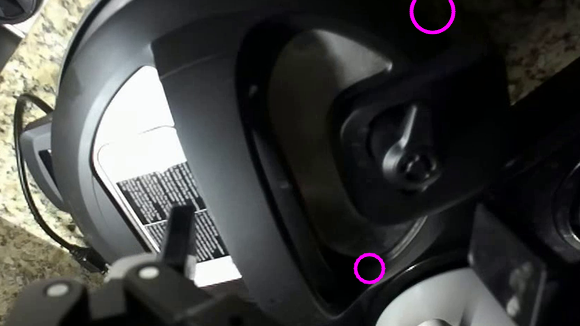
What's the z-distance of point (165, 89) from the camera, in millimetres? About 203 mm
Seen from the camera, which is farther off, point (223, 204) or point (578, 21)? Point (578, 21)
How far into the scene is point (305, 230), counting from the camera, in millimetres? About 226 mm
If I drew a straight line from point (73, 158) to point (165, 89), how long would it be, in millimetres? About 70 mm
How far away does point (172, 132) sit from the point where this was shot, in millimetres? About 228 mm
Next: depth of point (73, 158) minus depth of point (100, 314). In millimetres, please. About 133 mm
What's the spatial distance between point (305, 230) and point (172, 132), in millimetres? About 74 mm
